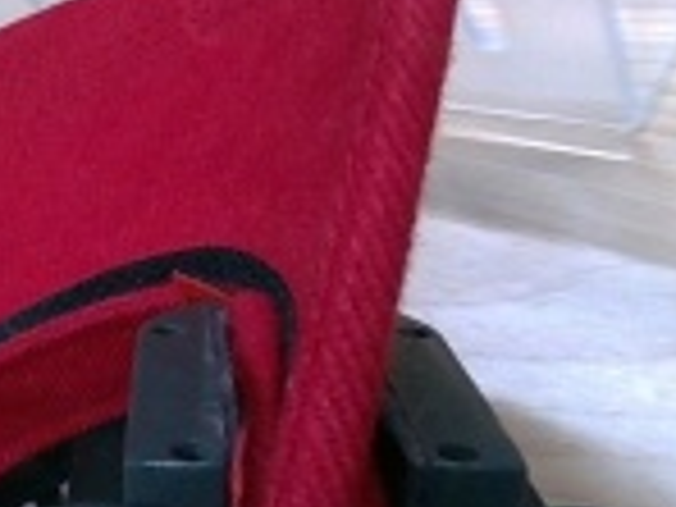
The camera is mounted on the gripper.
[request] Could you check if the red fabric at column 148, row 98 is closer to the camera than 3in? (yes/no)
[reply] No
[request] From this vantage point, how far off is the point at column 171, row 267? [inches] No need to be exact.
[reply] 6in
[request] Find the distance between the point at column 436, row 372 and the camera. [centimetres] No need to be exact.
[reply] 10cm
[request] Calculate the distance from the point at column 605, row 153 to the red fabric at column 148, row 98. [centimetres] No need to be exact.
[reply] 11cm
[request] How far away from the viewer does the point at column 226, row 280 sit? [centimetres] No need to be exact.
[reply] 14cm
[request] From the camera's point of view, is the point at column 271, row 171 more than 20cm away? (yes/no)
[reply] No
